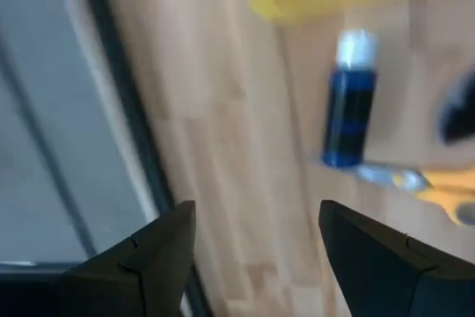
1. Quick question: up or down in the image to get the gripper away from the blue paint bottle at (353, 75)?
down
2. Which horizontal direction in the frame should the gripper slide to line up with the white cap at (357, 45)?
right
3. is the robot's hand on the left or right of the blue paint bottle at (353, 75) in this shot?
left
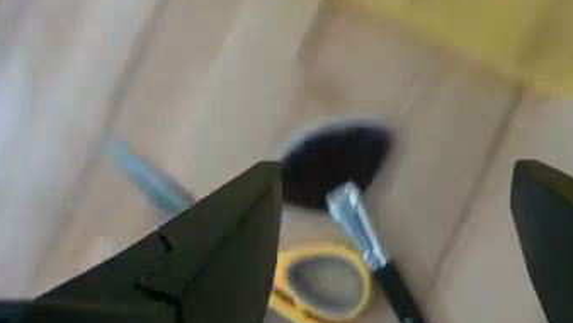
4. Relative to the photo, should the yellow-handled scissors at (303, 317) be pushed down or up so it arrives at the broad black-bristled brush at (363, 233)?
up
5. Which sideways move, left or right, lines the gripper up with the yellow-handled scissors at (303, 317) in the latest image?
left
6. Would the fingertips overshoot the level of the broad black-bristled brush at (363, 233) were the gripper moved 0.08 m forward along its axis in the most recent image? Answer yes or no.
no
